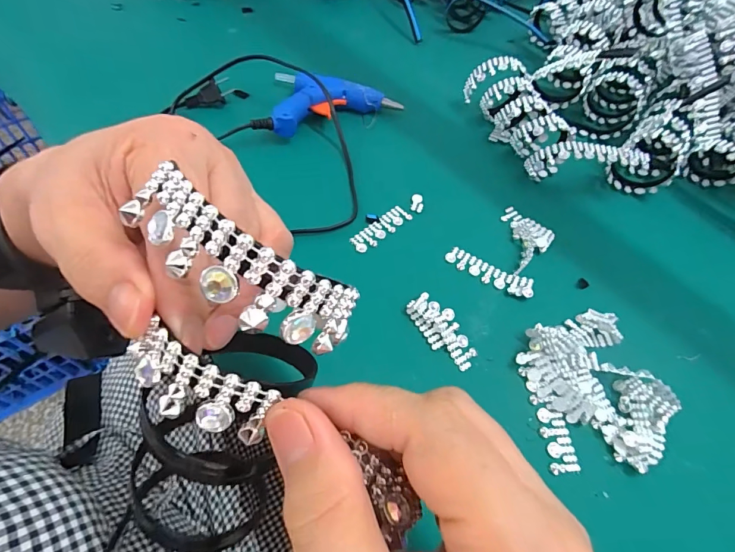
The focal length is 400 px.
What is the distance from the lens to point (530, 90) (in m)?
0.425

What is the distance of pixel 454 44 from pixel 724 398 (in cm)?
50.6

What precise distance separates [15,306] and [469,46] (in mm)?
586

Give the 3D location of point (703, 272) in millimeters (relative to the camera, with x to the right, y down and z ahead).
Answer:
(320, -4, 383)

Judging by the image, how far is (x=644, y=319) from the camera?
0.350m

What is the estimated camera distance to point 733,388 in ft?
1.050

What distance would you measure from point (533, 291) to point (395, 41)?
1.339 ft

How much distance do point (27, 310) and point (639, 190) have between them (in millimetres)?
540

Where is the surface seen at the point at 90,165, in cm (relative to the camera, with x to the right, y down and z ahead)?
(-9.2, -3.7, 13.3)

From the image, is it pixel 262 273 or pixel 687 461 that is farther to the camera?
pixel 687 461

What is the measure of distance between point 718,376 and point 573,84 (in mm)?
362

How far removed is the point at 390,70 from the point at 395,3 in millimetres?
172

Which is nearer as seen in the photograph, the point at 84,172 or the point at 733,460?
the point at 84,172

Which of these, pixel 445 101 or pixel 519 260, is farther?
pixel 445 101

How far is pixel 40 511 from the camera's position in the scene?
194mm

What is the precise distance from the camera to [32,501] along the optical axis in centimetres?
19.4

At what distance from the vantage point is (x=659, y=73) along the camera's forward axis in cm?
46.9

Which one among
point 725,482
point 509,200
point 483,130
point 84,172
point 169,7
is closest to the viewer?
point 84,172

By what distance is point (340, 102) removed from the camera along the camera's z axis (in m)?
0.449

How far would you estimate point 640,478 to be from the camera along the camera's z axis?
28.0 centimetres

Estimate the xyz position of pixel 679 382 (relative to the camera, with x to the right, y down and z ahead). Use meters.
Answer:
(0.246, 0.084, 0.318)

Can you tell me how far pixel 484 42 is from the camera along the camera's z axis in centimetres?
57.4

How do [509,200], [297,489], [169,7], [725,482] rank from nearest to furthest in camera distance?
[297,489]
[725,482]
[509,200]
[169,7]
